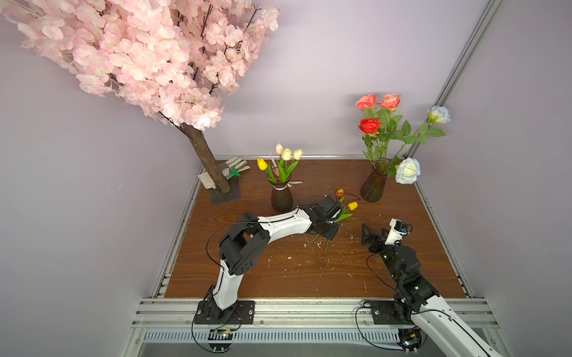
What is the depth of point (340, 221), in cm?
96.9
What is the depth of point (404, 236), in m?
0.700
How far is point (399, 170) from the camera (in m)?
0.708
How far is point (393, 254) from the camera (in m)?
0.638
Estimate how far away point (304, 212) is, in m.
0.661
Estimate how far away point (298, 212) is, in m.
0.645
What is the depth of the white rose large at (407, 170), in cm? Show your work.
Real size ~ 8.9 cm
Edges: (407, 157), (407, 184)
Size in the image = 184 - 157 = 27 px
Focal length ~ 220 px
Distance = focal length * real size / size in the image = 220 * 8.9 / 27 = 72.5 cm
